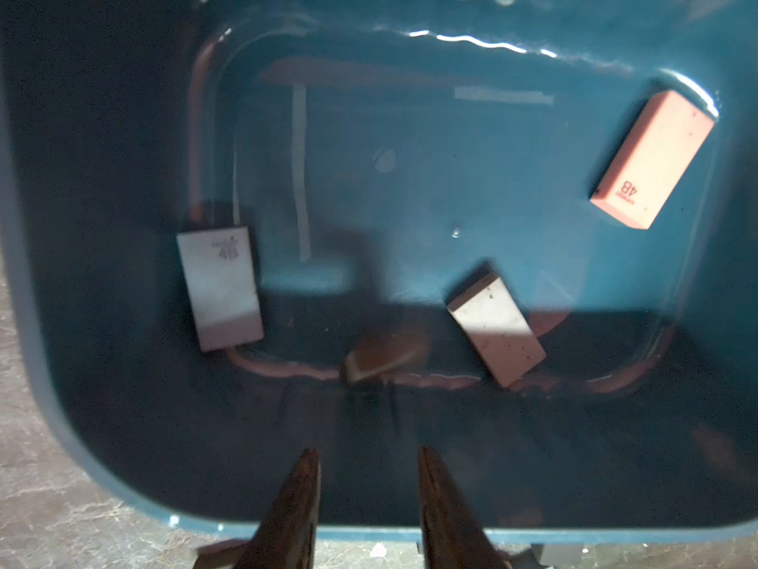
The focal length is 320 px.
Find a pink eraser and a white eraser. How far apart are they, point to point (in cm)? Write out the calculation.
Pink eraser: at (670, 131), depth ≈ 12.5 cm
White eraser: at (215, 252), depth ≈ 12.2 cm
Offset across the image ≈ 18.2 cm
Depth offset = 12.5 - 12.2 = 0.3 cm
Straight-line distance = √(offset across the image² + depth offset²) = √(18.2² + 0.3²) = 18.2 cm
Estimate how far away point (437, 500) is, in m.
0.073
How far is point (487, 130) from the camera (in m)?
0.129
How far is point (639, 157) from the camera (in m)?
0.126
